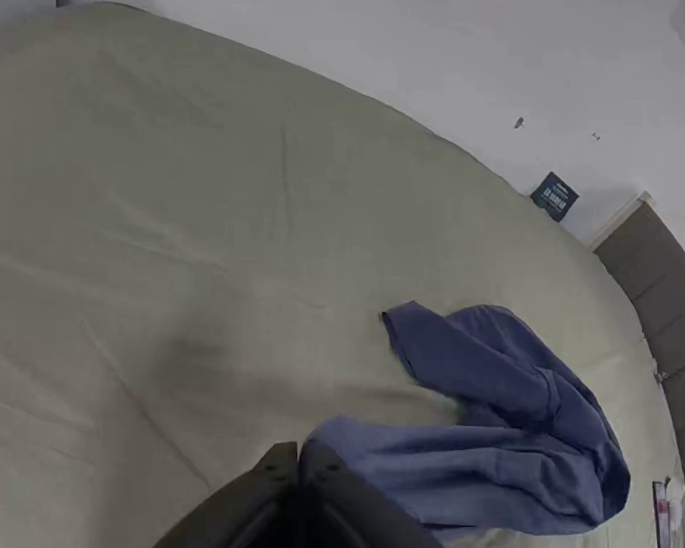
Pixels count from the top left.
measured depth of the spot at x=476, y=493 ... 0.25m
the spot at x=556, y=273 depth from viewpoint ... 0.76m
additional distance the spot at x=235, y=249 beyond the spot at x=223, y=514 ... 0.27m
